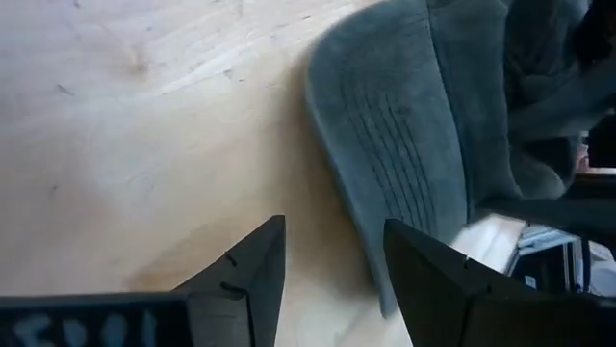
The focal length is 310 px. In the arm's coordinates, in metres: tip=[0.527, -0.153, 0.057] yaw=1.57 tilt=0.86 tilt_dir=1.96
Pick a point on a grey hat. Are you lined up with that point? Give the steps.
Grey hat: at (409, 106)
Spot straight below the gripper: (292, 221)
Error right in the image: about 0.044 m
Error up in the image: about 0.048 m
Image right, in the arm's axes = (cos(yaw), sin(yaw)) = (cos(1.57), sin(1.57)) = (0.001, 1.000)
Image up, in the arm's axes = (-sin(yaw), cos(yaw)) = (-1.000, 0.001)
Move = error right * image right + error up * image up = 0.044 * (0.001, 1.000) + 0.048 * (-1.000, 0.001) = (-0.048, 0.044) m
Goal = tip + move = (0.527, -0.153) + (-0.048, 0.044) = (0.479, -0.109) m
Length of the move = sqrt((-0.048)^2 + 0.044^2) = 0.065 m
Lined up (within 0.02 m)? 0.065 >= 0.02, so no
